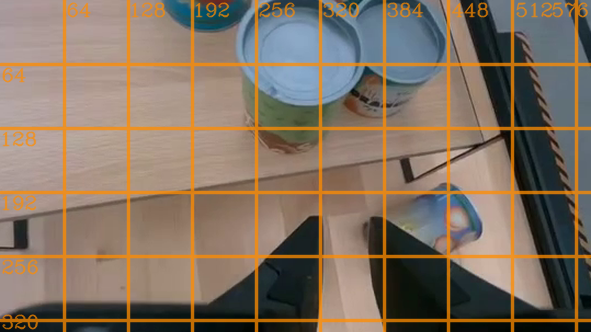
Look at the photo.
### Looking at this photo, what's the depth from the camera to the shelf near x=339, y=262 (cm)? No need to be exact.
The range from the camera to the shelf near x=339, y=262 is 38 cm.

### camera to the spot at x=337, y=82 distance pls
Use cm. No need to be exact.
In this image, the depth of the spot at x=337, y=82 is roughly 18 cm.

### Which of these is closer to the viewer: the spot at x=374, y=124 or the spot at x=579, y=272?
Out of the spot at x=374, y=124 and the spot at x=579, y=272, closest to the camera is the spot at x=374, y=124.

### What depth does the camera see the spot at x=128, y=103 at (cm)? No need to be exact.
From the lens, the spot at x=128, y=103 is about 24 cm away.

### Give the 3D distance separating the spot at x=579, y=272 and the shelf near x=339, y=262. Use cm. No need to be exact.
distance from the spot at x=579, y=272 to the shelf near x=339, y=262 is roughly 28 cm

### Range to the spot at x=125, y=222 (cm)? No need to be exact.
The range from the camera to the spot at x=125, y=222 is 36 cm.

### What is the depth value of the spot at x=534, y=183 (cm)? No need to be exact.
Along the camera's viewing axis, the spot at x=534, y=183 is 41 cm out.

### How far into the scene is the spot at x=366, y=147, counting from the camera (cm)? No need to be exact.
The z-distance from the camera to the spot at x=366, y=147 is 26 cm.

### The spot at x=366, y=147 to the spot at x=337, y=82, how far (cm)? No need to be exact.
The actual distance between the spot at x=366, y=147 and the spot at x=337, y=82 is close to 9 cm.

